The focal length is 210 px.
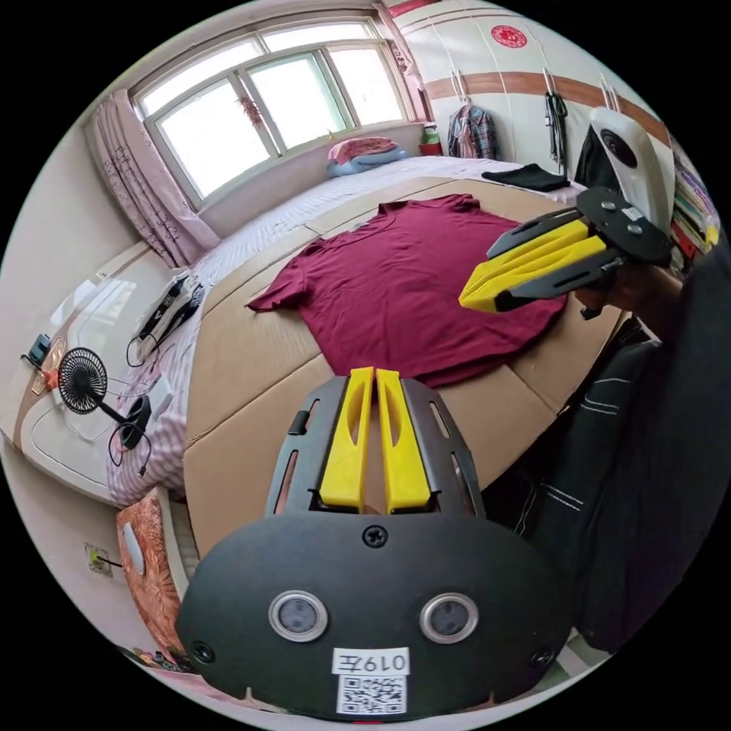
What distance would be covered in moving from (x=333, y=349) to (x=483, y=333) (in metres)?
0.259

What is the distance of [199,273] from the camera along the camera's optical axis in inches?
54.95

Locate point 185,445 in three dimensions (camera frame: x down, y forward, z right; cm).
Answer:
(18.1, 38.4, -44.0)

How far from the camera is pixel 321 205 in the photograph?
1.255 metres

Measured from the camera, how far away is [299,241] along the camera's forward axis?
0.811 meters

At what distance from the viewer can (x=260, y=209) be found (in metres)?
2.032

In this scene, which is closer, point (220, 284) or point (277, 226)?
point (220, 284)

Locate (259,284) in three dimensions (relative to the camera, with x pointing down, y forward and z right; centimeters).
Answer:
(-31.7, 69.4, -40.2)

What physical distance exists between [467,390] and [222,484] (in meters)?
0.445

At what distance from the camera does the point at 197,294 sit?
971 millimetres

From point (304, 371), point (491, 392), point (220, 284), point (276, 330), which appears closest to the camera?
point (491, 392)

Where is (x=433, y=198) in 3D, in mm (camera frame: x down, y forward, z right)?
(-730, 712, 277)

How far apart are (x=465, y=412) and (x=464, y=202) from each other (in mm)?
699

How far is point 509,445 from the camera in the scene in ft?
0.755

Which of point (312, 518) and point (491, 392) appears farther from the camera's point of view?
point (491, 392)

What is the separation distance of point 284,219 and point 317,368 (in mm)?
1640

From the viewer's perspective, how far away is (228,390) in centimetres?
42.9

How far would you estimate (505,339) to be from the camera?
29.9cm

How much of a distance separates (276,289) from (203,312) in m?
0.510

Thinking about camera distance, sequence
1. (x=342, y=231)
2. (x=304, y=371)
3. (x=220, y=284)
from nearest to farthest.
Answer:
(x=304, y=371) < (x=342, y=231) < (x=220, y=284)

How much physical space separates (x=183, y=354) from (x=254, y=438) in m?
0.656

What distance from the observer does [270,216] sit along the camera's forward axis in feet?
5.526
